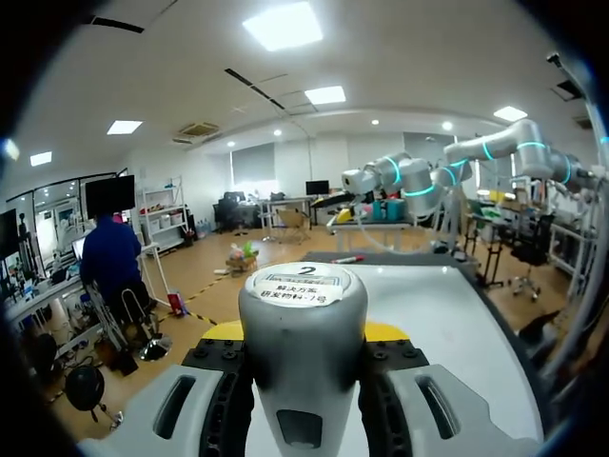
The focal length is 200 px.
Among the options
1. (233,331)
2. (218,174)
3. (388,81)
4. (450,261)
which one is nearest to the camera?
(233,331)

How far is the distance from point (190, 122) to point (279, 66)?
2186 mm

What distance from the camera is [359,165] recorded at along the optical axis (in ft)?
16.197

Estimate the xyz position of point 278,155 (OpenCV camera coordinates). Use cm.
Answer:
(-86.8, -222.6, 525.1)

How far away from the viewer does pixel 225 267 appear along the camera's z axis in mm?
2871

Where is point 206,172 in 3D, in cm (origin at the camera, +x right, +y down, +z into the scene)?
(-289.6, -177.8, 497.2)

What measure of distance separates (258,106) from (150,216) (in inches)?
127.92

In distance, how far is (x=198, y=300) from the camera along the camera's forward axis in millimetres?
1920

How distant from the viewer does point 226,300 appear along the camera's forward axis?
1952 millimetres

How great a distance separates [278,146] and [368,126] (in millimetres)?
2502

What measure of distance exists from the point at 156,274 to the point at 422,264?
3.644 m

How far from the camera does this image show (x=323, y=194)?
505.6 cm

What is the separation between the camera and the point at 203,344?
71mm

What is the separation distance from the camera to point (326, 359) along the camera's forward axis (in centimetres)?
6.3

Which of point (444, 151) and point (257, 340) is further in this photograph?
point (444, 151)

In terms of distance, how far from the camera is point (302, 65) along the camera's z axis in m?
1.812

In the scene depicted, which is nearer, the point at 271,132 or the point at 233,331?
the point at 233,331

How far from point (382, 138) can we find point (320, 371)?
5.587 metres

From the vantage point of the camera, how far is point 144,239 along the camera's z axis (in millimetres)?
1393

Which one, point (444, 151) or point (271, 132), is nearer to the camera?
point (444, 151)

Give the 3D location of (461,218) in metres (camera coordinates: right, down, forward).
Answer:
(1.960, -0.222, 2.047)

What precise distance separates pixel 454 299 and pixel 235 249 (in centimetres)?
260.1

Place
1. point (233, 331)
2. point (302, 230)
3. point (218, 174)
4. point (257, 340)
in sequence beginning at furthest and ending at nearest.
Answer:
point (218, 174) > point (302, 230) > point (233, 331) > point (257, 340)
